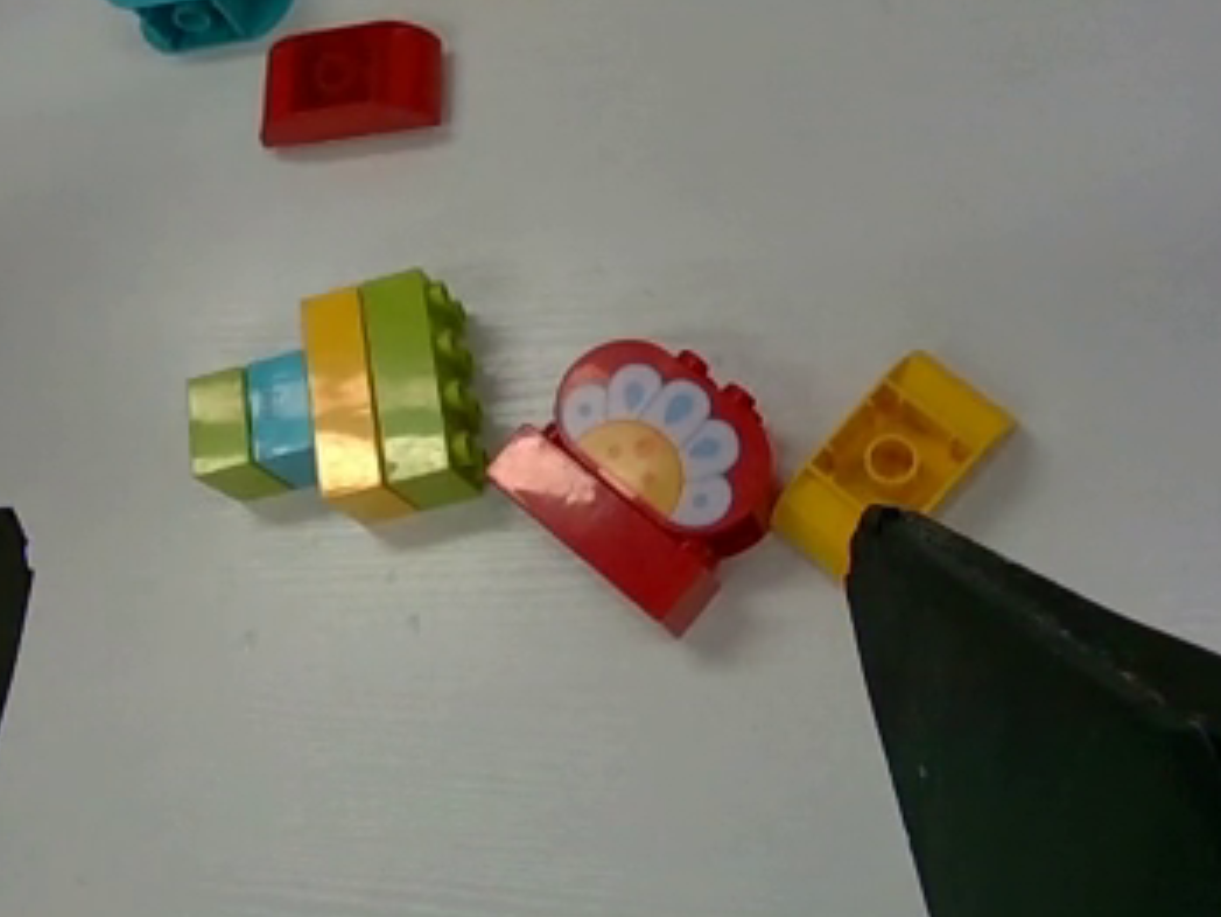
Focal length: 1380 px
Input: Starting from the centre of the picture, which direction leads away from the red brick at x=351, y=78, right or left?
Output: Right
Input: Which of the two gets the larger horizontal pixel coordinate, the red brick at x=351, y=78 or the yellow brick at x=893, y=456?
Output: The yellow brick
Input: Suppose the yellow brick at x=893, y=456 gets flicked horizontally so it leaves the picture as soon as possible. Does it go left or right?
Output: Right
